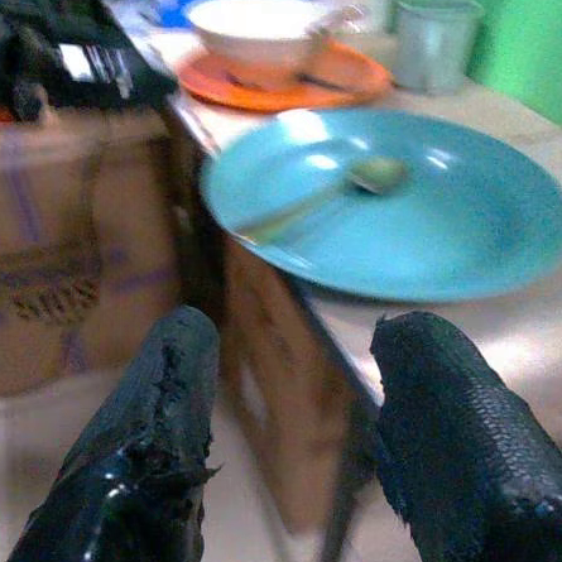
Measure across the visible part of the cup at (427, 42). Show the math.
Real span: about 7.2 cm
Opposite edges: (400, 41), (471, 45)
Span in pixels = sqrt((471 - 400)^2 + (45 - 41)^2) = 71 px
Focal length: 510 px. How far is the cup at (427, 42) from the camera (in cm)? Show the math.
Distance from the camera = focal length * real span / span in pixels = 510 * 7.2 / 71 = 51.7 cm
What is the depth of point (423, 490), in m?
0.075
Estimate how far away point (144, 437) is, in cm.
6.3
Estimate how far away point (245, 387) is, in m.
0.864
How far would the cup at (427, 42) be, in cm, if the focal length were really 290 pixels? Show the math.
Distance from the camera = focal length * real span / span in pixels = 290 * 7.2 / 71 = 29.4 cm
